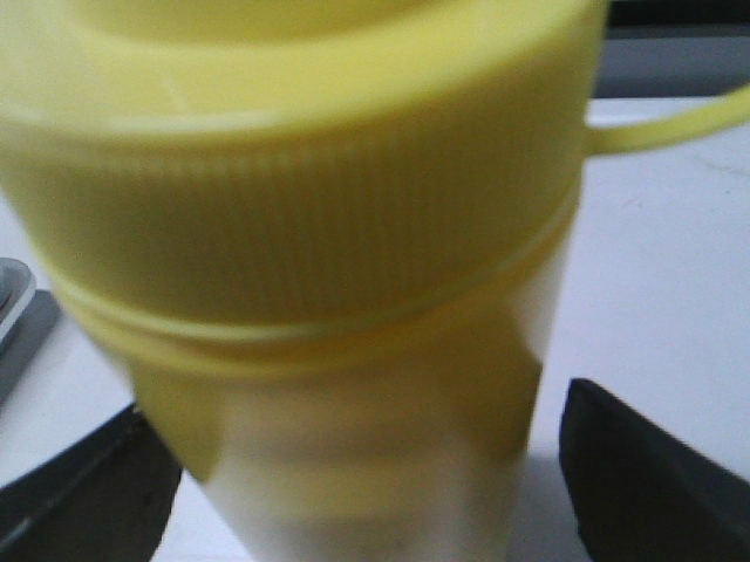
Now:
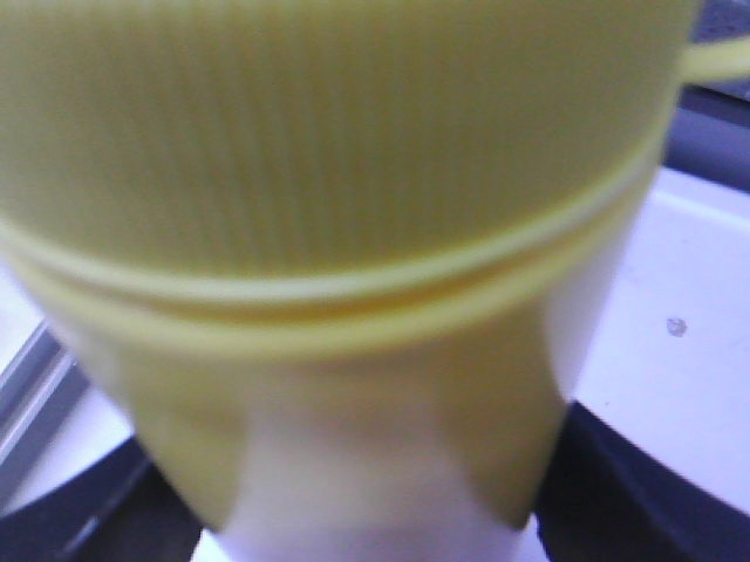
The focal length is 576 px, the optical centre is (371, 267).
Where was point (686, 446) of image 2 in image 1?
[605, 292]
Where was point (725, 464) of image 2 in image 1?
[649, 296]
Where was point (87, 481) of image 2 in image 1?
on the gripper
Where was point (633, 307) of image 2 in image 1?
hidden
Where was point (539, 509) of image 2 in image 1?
on the gripper
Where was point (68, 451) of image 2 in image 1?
out of view
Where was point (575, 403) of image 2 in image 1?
on the gripper
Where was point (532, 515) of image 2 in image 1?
on the gripper
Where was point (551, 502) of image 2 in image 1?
on the gripper
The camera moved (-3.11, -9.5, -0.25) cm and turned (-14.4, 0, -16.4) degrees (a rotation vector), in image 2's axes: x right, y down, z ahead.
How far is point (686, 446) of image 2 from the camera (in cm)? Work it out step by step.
In image 1: (605, 292)
Lens distortion: small
With the camera's turn undone = (605, 292) rotated by (14.4, 0, 16.4) degrees = (610, 214)
Parallax in y = 214 - 446 = -232 px
Pixels from centre = 214 - 267 = -53 px
Depth = (focal length · move down - pixels from centre · move ahead) / parallax = (576 · (-9.5) - (-53) · (-0.25)) / (-232) = (-5472 - 13.25) / (-232) = -5485.25 / (-232) = 23.6 cm
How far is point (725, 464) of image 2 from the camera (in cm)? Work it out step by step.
In image 1: (649, 296)
Lens distortion: small
With the camera's turn undone = (649, 296) rotated by (14.4, 0, 16.4) degrees = (651, 230)
Parallax in y = 230 - 464 = -234 px
Pixels from centre = 230 - 267 = -37 px
Depth = (focal length · move down - pixels from centre · move ahead) / parallax = (576 · (-9.5) - (-37) · (-0.25)) / (-234) = (-5472 - 9.25) / (-234) = -5481.25 / (-234) = 23.4 cm
